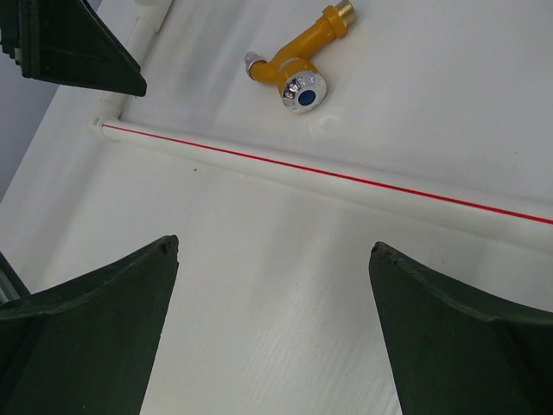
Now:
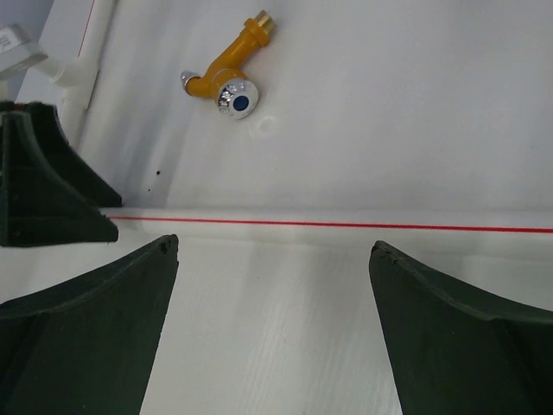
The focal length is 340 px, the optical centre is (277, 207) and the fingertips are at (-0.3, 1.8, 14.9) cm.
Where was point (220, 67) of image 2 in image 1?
[290, 55]
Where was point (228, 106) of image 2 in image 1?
[293, 99]
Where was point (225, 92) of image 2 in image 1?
[293, 84]
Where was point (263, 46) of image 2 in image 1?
[338, 37]
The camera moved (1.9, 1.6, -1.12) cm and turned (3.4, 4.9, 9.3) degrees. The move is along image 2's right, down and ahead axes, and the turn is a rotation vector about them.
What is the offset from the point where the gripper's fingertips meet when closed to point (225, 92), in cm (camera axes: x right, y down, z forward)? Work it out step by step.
Match in image 1: (293, 84)
Lens distortion: small
Without the rotation = (293, 84) rotated by (-3.4, -4.9, -9.3) degrees = (246, 107)
Shift in x = 246 − 225 = 21 px
Pixels from centre = 246 − 277 = -31 px
Depth = (focal length × move right − pixels from centre × move ahead) ÷ shift = (340 × 1.9 − (-31) × (-1.12)) ÷ 21 = (646 − 34.72) ÷ 21 = 611.28 ÷ 21 = 29.1 cm
Right of the camera = (x − centre x) × depth ÷ focal length = (225 − 277) × 29.1 ÷ 340 = -4.5 cm
Down from the camera = (y − centre y) × depth ÷ focal length = (92 − 207) × 29.1 ÷ 340 = -9.8 cm
Offset = (right, down, depth) − fingertips = (-4.5, -9.8, 29.1) − (-0.3, 1.8, 14.9) = (-4.2, -11.6, 14.2) cm
Is that point where the fingertips would close? no
